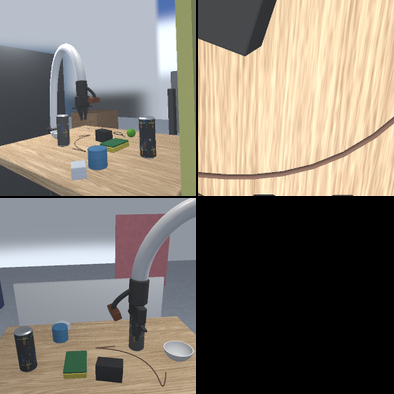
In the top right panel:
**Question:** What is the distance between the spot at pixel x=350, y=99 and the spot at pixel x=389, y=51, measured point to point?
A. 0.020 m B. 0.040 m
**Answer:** B

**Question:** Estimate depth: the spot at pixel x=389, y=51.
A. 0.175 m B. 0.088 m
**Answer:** A

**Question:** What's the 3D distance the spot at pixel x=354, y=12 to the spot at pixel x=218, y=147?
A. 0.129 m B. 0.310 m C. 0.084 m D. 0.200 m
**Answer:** A

